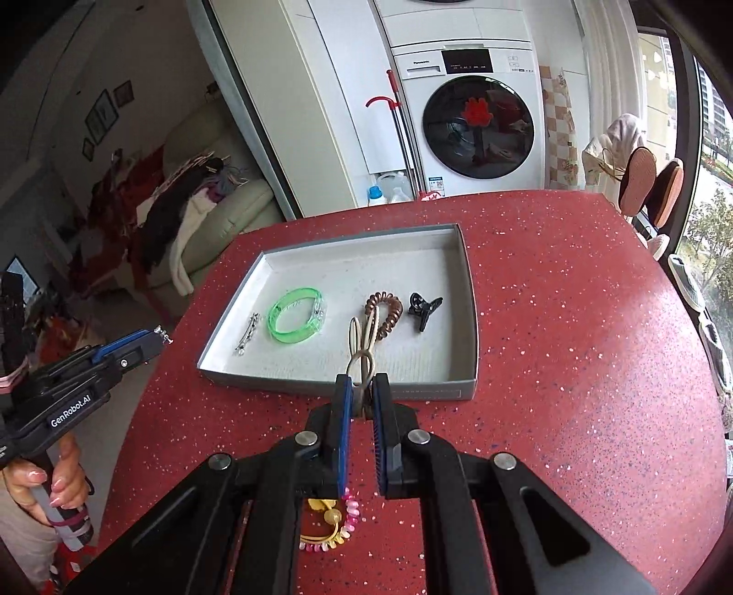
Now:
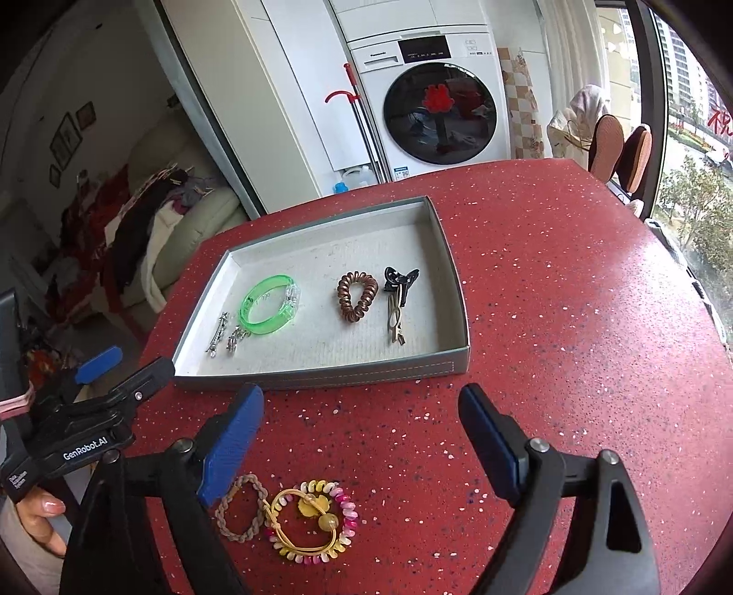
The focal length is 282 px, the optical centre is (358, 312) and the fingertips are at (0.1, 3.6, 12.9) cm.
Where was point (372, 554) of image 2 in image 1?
[367, 548]
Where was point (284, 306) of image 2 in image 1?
[312, 319]
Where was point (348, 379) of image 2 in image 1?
[365, 393]
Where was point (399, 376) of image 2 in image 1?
[411, 396]
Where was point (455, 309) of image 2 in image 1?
[469, 338]
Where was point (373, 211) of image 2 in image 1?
[404, 232]
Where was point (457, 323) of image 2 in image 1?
[470, 353]
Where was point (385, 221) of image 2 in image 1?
[416, 243]
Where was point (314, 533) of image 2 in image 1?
[318, 525]
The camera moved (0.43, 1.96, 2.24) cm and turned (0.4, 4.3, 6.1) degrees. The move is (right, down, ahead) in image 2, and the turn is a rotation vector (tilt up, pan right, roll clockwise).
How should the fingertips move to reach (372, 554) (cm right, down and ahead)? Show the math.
Same point in image 1: (367, 548)
Lens distortion: too large to triangulate
Estimated depth ≈ 13.2 cm
Right of the camera ≈ 0.9 cm
Down from the camera ≈ 15.7 cm
From the fingertips = (right, down, depth) - fingertips = (0.9, 15.7, 13.2) - (0.1, 3.6, 12.9) = (0.8, 12.1, 0.3) cm
Between the fingers? no
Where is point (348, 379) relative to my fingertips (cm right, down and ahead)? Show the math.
Same point in image 1: (365, 393)
Lens distortion: too large to triangulate
Estimated depth ≈ 20.7 cm
Right of the camera = (x - centre x) × depth / focal length = (348 - 358) × 20.7 / 282 = -0.7 cm
Down from the camera = (y - centre y) × depth / focal length = (379 - 312) × 20.7 / 282 = 4.9 cm
From the fingertips = (right, down, depth) - fingertips = (-0.7, 4.9, 20.7) - (0.1, 3.6, 12.9) = (-0.8, 1.3, 7.8) cm
Between the fingers? no
